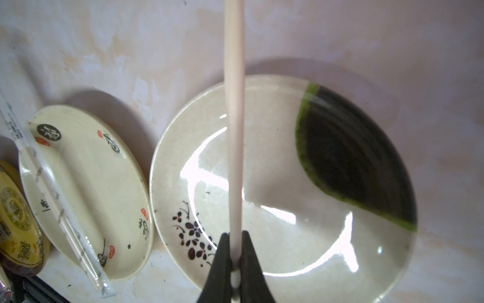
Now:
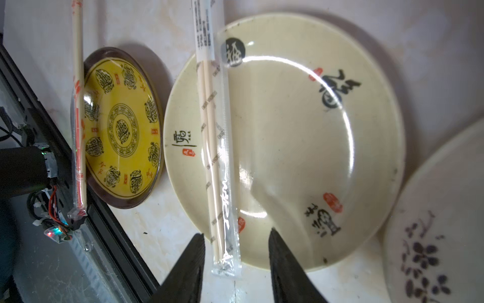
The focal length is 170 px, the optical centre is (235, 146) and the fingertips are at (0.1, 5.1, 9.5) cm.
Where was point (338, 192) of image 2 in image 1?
[144, 206]
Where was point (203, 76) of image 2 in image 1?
[27, 159]
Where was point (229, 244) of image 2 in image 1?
[97, 271]
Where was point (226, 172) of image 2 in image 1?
[74, 221]
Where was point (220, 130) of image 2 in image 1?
[56, 193]
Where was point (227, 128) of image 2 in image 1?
[61, 189]
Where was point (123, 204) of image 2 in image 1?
[31, 271]
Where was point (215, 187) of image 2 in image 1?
[71, 234]
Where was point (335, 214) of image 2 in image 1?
[147, 221]
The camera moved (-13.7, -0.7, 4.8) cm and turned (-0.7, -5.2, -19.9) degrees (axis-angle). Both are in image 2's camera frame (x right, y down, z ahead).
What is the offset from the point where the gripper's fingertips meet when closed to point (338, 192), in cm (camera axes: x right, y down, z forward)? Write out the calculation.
Same point in image 1: (144, 206)
Lens distortion: small
With the camera's turn undone = (144, 206) rotated by (0.7, 5.2, 19.9) degrees = (149, 171)
Shift in x = 149 - 338 = -189 px
Pixels from centre = 149 - 235 = -86 px
Depth = (focal length · move right - pixels from centre · move ahead) / shift = (170 · (-13.7) - (-86) · 4.8) / (-189) = (-2329 - (-412.8)) / (-189) = -1916.2 / (-189) = 10.1 cm
Right of the camera ≈ 6.1 cm
Down from the camera ≈ 2.6 cm
From the fingertips = (right, down, depth) - fingertips = (6.1, 2.6, 10.1) - (0.1, 5.1, 9.5) = (6.0, -2.5, 0.6) cm
Between the fingers? no
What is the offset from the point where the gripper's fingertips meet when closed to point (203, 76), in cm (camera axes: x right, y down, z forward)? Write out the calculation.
Same point in image 1: (27, 159)
Lens distortion: small
With the camera's turn undone = (27, 159) rotated by (0.7, 5.2, 19.9) degrees = (69, 93)
Shift in x = 69 - 203 = -134 px
Pixels from centre = 69 - 235 = -166 px
Depth = (focal length · move right - pixels from centre · move ahead) / shift = (170 · (-13.7) - (-166) · 4.8) / (-134) = (-2329 - (-796.8)) / (-134) = -1532.2 / (-134) = 11.4 cm
Right of the camera ≈ -2.2 cm
Down from the camera ≈ -4.4 cm
From the fingertips = (right, down, depth) - fingertips = (-2.2, -4.4, 11.4) - (0.1, 5.1, 9.5) = (-2.3, -9.5, 1.9) cm
Between the fingers? no
